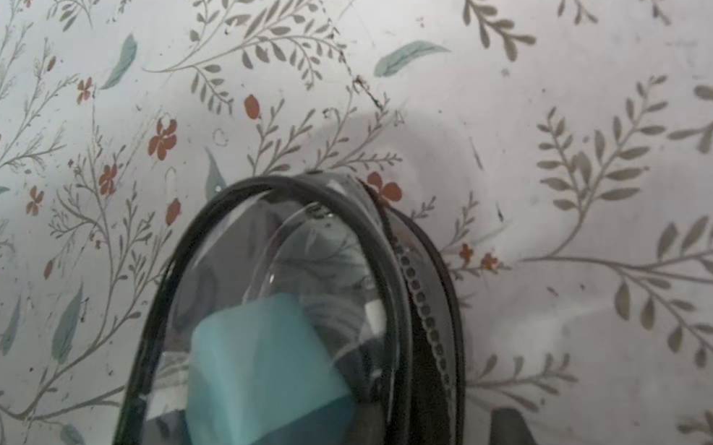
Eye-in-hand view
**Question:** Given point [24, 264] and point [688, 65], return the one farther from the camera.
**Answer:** Point [24, 264]

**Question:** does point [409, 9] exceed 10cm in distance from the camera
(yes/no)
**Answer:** Yes

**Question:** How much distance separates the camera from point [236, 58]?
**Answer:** Roughly 18.4cm

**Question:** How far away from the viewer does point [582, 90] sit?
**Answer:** Roughly 10.8cm

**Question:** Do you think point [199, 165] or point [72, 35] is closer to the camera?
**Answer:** Point [199, 165]

